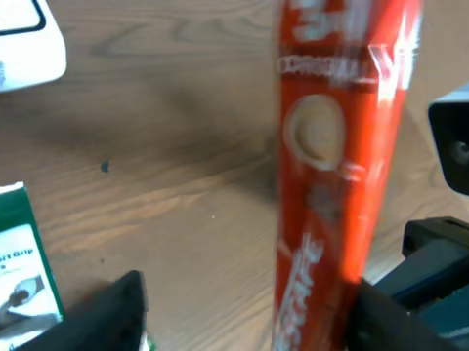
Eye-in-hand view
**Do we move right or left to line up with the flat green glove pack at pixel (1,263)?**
left

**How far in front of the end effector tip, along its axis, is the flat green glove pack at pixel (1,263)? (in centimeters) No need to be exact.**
approx. 16 centimeters

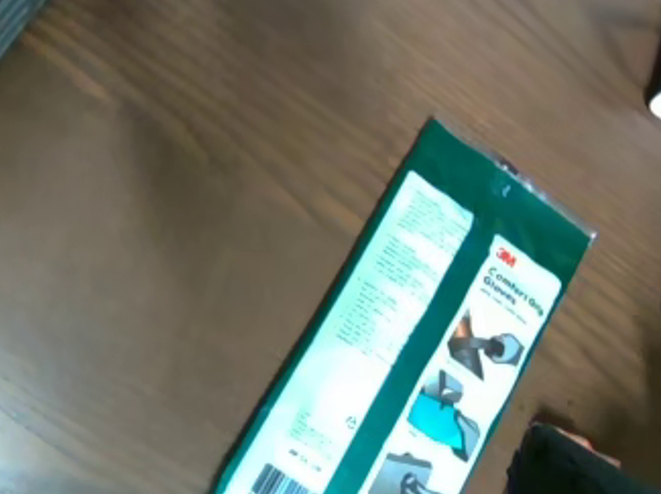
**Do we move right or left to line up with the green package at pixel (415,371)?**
right

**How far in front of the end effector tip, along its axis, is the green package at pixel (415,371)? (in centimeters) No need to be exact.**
approx. 24 centimeters

